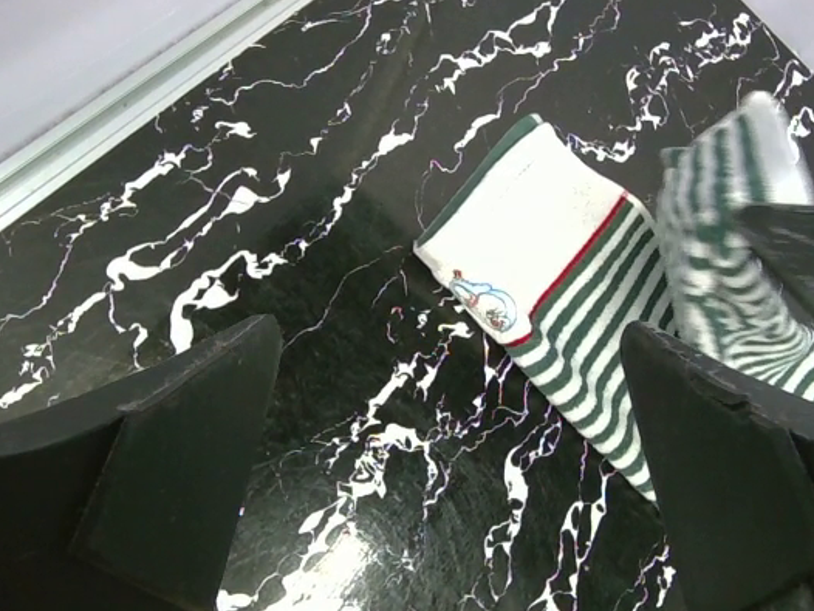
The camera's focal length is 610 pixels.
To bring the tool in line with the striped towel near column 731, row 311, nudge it right.
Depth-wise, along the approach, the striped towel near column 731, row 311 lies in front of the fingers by 9.5 centimeters.
